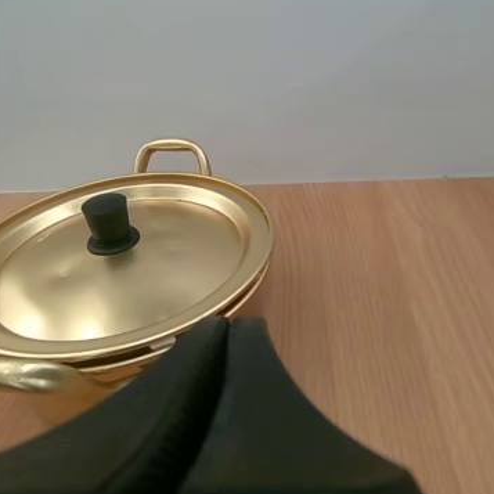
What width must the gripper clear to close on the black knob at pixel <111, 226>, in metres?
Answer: About 0.020 m, judging by the image.
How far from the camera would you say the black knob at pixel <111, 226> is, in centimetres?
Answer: The black knob at pixel <111, 226> sits about 27.2 cm away.
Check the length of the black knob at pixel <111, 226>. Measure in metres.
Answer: Roughly 0.032 m at its longest.
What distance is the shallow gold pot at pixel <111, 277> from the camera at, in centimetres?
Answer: It's about 26.0 cm away.
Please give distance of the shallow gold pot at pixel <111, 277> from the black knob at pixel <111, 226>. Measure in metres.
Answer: approx 0.027 m
